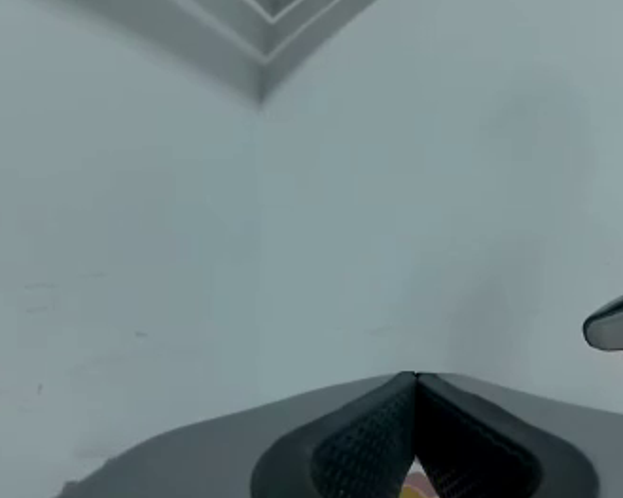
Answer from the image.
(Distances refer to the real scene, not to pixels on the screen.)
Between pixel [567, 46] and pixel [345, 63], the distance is 656 millimetres.
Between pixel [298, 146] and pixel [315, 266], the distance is 371 millimetres.
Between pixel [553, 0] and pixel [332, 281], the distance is 1072 millimetres.
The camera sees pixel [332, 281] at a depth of 840 millimetres.
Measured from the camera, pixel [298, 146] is 883 millimetres away.
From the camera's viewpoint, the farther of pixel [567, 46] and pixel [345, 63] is pixel [345, 63].
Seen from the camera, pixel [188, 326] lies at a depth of 758 millimetres.
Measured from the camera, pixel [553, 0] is 441 millimetres away.
